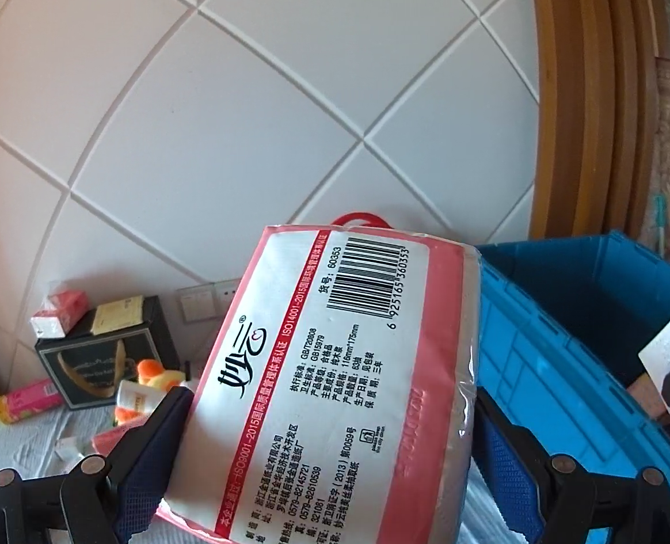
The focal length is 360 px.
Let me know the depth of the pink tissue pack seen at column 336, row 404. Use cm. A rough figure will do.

About 9 centimeters

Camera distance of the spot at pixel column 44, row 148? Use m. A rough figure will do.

About 0.49 meters

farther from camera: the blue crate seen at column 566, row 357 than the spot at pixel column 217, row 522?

Yes

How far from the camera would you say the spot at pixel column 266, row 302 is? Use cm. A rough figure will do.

About 11 centimeters

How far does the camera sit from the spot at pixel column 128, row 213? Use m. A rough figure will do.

About 0.60 meters

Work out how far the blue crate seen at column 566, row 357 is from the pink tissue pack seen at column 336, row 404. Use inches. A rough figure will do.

About 12 inches

